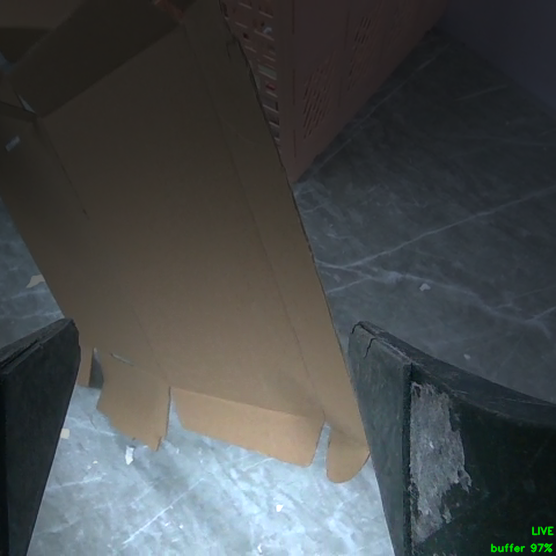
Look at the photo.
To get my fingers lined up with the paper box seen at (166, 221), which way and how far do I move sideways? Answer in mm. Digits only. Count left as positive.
30
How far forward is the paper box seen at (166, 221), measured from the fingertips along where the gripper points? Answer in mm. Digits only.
87
